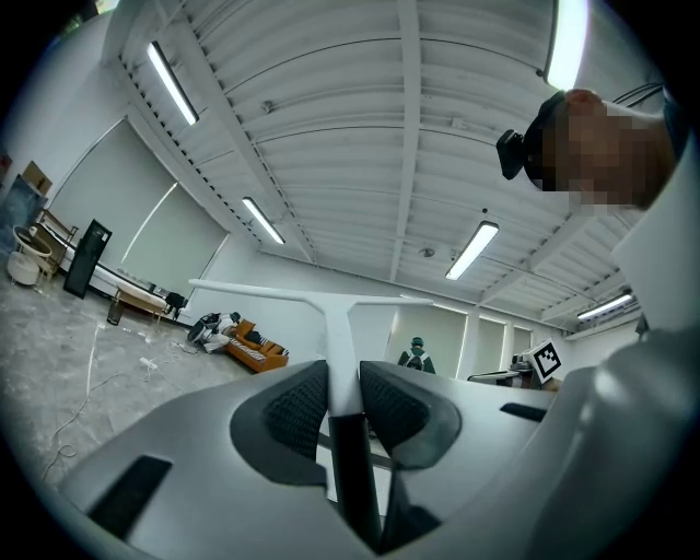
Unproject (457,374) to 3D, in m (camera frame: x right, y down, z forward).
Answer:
(2.282, 1.981, 2.879)

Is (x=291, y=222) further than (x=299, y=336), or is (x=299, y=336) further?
(x=299, y=336)

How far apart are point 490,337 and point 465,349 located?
753mm

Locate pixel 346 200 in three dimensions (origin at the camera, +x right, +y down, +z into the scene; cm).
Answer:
(-5.8, -117.1, 224.8)

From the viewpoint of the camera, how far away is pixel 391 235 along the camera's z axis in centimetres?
239.3

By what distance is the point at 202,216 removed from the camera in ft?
10.036

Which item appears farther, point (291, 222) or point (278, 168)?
point (291, 222)

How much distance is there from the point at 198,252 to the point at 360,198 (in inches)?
159.67

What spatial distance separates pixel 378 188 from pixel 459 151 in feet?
3.277

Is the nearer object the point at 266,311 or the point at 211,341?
the point at 211,341

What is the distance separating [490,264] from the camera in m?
2.290

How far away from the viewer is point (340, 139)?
141.6 centimetres

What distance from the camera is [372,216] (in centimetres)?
237.0

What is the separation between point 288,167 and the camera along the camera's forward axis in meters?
1.941

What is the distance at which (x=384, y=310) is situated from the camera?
3.686 m

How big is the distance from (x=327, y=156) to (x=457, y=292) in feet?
11.894

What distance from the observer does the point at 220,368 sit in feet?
7.541

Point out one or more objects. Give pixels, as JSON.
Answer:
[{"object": "T-shaped white squeegee", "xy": [328, 317]}]
